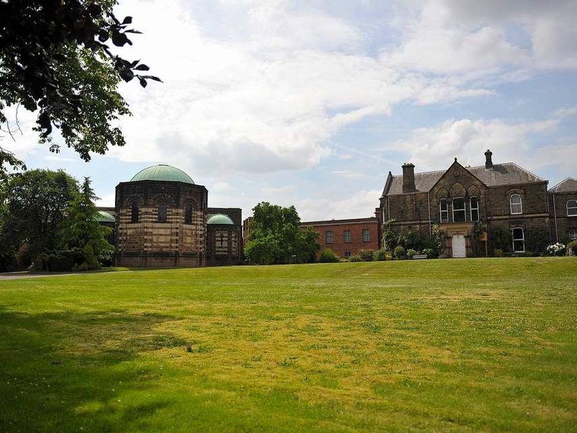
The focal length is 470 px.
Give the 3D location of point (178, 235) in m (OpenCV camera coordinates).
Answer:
(-13.22, 2.24, 55.60)

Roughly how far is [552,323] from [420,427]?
758 centimetres

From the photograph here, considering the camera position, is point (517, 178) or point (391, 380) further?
point (517, 178)

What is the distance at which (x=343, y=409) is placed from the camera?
5.70m

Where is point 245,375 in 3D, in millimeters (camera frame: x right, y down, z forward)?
(-661, 2428, 7087)

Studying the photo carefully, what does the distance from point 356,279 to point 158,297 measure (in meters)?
14.6

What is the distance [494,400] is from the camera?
5.93 m

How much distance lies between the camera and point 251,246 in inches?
2326

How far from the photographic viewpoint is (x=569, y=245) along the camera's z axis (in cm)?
4218

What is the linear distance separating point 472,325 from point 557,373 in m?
4.04

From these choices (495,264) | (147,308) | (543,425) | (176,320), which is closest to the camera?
(543,425)

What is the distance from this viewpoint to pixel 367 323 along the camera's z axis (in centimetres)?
1153

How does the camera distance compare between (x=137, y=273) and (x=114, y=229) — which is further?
(x=114, y=229)

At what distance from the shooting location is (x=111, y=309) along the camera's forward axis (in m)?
13.9

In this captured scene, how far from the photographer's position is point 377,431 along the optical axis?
5075 mm

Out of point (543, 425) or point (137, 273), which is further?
point (137, 273)

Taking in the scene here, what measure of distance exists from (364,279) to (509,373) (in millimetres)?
22353

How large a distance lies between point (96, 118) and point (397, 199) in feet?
155

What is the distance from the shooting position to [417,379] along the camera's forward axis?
6841 millimetres

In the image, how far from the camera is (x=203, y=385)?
6.55 m

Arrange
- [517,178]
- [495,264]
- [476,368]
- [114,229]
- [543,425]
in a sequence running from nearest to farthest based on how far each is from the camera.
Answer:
[543,425], [476,368], [495,264], [517,178], [114,229]

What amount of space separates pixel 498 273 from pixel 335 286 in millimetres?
13229

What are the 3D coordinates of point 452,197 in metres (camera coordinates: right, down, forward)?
(18.77, -2.13, 53.76)
